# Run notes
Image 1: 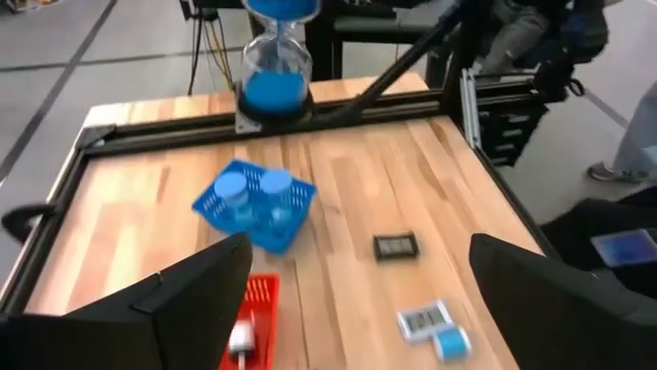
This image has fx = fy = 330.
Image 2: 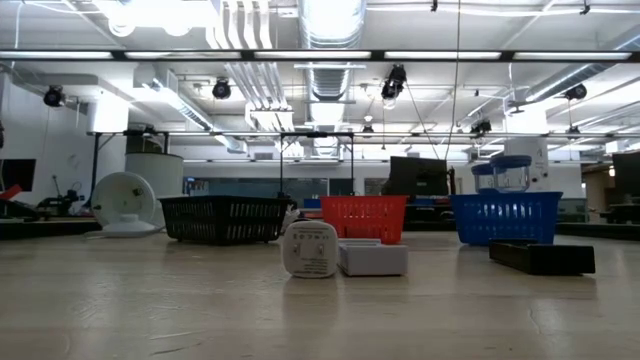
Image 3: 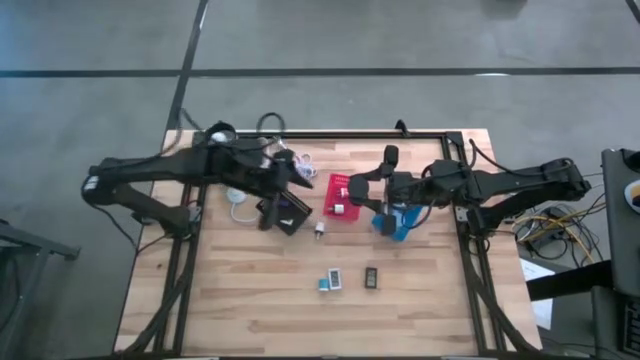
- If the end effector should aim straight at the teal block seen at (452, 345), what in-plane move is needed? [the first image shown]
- Right 15.1 cm, then down 29.3 cm
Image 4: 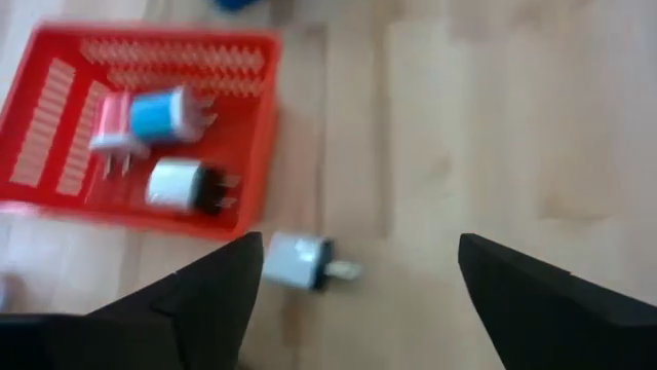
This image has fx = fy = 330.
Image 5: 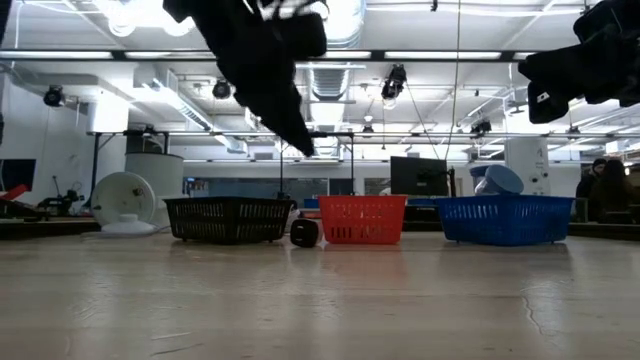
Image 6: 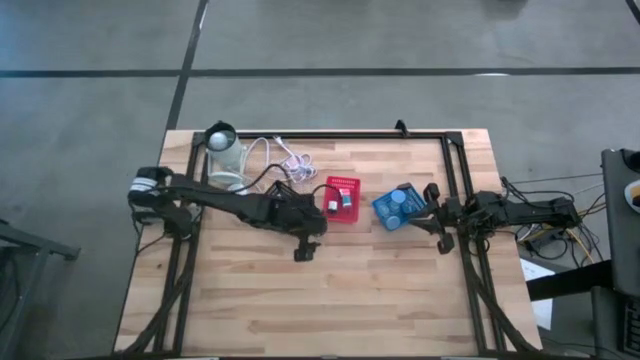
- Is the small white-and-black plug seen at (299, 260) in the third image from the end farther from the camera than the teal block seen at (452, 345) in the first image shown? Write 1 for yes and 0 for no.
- 0
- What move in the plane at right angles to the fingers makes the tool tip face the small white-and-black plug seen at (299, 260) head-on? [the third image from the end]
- Left 2.8 cm, then down 4.5 cm
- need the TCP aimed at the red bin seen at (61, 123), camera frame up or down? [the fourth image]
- Up
